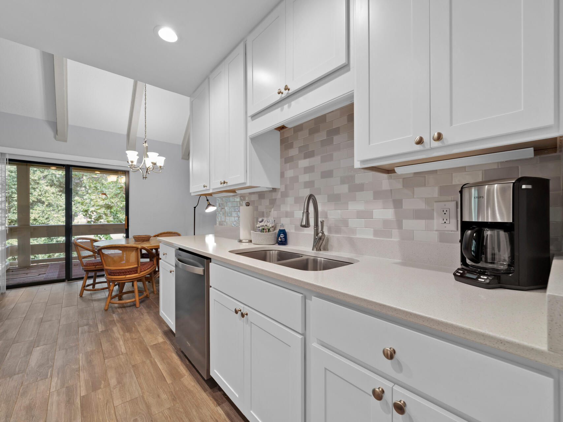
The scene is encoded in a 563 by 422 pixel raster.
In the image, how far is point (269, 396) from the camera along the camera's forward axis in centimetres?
113

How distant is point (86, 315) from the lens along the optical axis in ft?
9.46

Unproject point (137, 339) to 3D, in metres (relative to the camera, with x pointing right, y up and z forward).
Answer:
(-1.34, -1.20, 2.33)

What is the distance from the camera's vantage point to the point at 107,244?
3305 millimetres

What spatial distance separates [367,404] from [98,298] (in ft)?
12.9

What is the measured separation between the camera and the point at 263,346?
116cm

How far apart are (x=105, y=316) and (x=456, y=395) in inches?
134

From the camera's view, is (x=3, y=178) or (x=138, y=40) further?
(x=3, y=178)

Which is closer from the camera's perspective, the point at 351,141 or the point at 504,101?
the point at 504,101

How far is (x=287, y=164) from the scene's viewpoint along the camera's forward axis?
2.03 m

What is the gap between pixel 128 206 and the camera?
16.6ft

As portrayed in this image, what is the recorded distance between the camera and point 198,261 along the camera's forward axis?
5.58 ft

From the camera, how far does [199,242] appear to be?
85.5 inches

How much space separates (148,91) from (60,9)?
9.84 ft

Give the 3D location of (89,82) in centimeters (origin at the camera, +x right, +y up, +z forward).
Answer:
(-302, 202, 392)

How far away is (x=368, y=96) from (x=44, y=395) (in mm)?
2593

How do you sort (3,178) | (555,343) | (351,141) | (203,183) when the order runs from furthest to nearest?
(3,178)
(203,183)
(351,141)
(555,343)

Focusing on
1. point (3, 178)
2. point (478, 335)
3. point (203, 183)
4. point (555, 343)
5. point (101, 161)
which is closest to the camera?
point (555, 343)

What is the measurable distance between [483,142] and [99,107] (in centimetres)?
545

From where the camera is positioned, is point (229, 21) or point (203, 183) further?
point (203, 183)

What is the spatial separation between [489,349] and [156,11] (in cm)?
222

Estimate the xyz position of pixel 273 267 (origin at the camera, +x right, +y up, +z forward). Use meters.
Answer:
(-0.04, -0.26, 1.15)

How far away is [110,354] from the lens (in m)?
2.09
